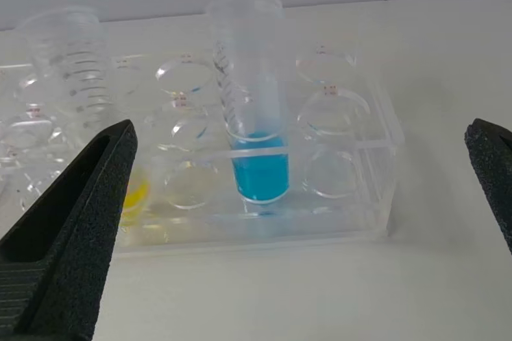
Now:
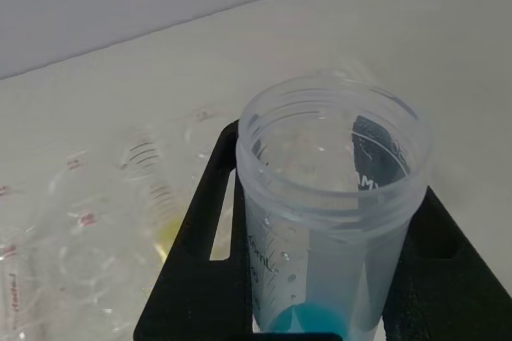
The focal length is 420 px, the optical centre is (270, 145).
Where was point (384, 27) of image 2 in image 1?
[463, 52]
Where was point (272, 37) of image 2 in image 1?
[334, 37]
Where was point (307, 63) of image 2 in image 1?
[359, 67]
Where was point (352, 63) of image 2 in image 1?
[408, 77]
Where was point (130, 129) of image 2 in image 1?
[162, 84]
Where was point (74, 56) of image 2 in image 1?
[150, 16]
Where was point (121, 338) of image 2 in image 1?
hidden
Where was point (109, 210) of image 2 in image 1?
hidden
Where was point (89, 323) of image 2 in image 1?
hidden
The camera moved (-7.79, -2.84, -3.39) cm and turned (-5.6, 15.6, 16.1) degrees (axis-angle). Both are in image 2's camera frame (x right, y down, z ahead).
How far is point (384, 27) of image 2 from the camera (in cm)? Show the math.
Match in image 1: (463, 52)
Lens distortion: small
Corrected for the turn = (463, 52) rotated by (5.6, -15.6, -16.1) degrees = (306, -16)
Parallax in x = 306 − 384 = -78 px
Pixels from centre = 306 − 270 = 36 px
Depth = (focal length × move right − pixels from centre × move ahead) ÷ parallax = (420 × (-7.79) − 36 × (-3.39)) ÷ (-78) = (-3271.8 − (-122.04)) ÷ (-78) = -3149.76 ÷ (-78) = 40.4 cm
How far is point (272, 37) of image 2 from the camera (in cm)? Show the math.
Match in image 1: (334, 37)
Lens distortion: small
Corrected for the turn = (334, 37) rotated by (5.6, -15.6, -16.1) degrees = (181, -6)
Parallax in x = 181 − 272 = -91 px
Pixels from centre = 181 − 270 = -89 px
Depth = (focal length × move right − pixels from centre × move ahead) ÷ parallax = (420 × (-7.79) − (-89) × (-3.39)) ÷ (-91) = (-3271.8 − 301.71) ÷ (-91) = -3573.51 ÷ (-91) = 39.3 cm
